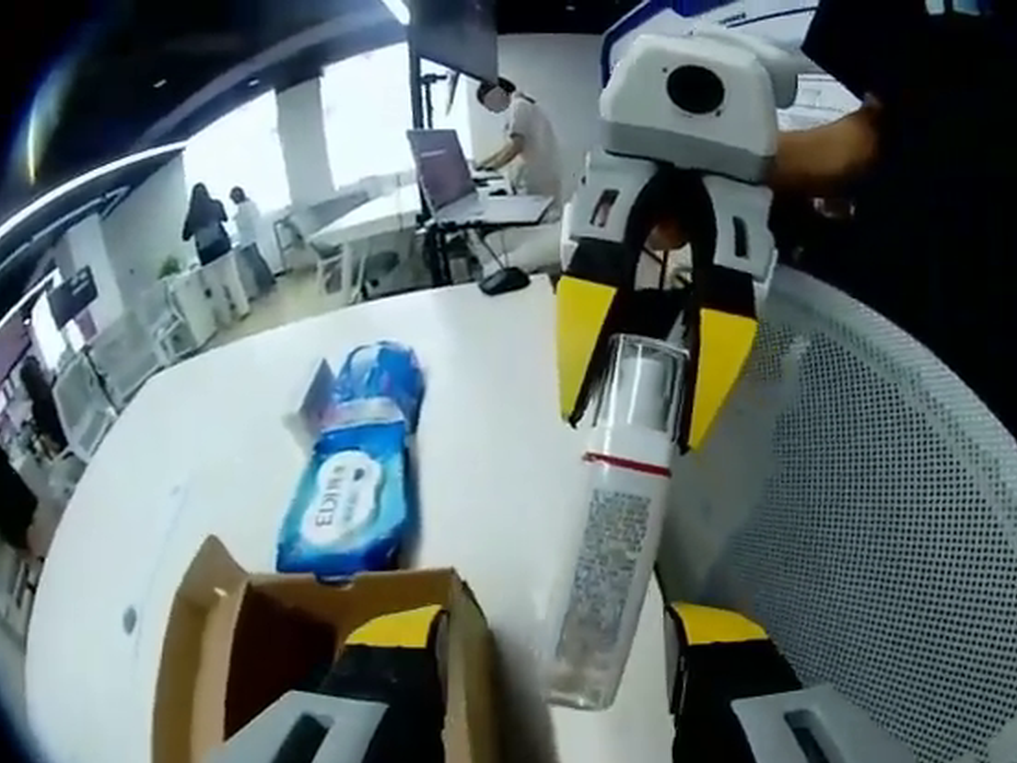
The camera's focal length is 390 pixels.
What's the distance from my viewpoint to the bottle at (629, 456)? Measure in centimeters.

11.0 cm

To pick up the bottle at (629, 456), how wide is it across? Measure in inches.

0.9 in

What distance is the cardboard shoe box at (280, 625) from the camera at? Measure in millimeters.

194 mm

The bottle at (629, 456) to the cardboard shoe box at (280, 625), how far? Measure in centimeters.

25.9 cm

